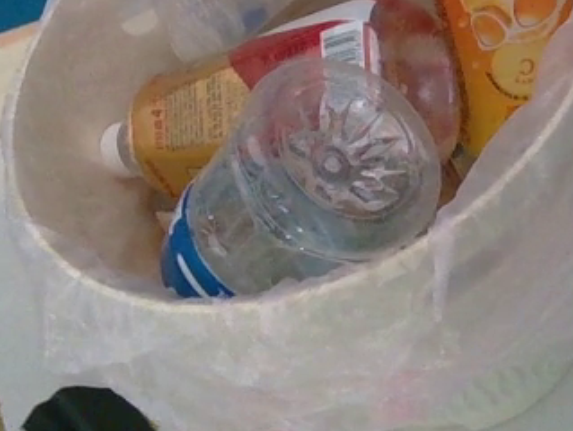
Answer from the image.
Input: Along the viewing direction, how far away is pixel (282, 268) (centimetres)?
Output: 23.0 cm
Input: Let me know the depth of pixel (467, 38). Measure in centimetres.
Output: 27.2 cm
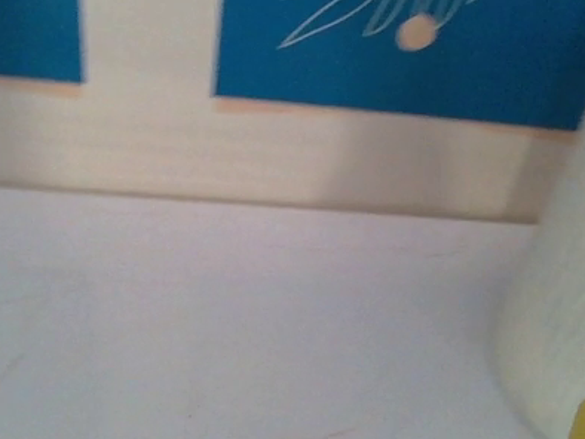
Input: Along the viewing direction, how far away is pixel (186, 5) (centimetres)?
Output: 52.2 cm
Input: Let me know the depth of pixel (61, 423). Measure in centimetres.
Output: 42.0 cm
